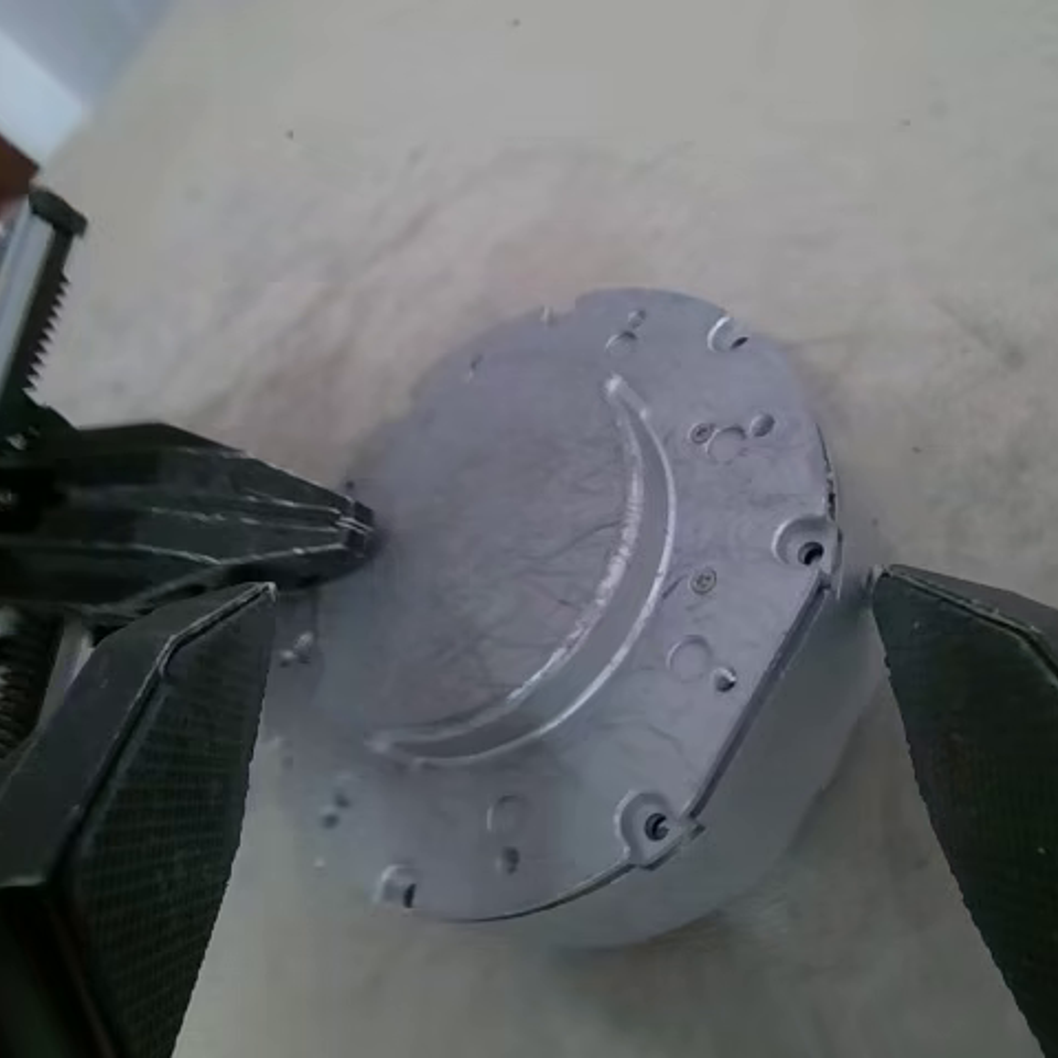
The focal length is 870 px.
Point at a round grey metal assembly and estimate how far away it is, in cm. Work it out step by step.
Pixel: (560, 721)
Opposite edges: (454, 920), (733, 321)
Size in pixels = sqrt((733 - 454)^2 + (920 - 321)^2) = 661 px
Real size: about 8.2 cm
Depth = focal length * real size / size in pixels = 870 * 8.2 / 661 = 10.8 cm
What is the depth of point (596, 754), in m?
0.095
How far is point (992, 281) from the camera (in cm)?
13.2
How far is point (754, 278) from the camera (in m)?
0.162
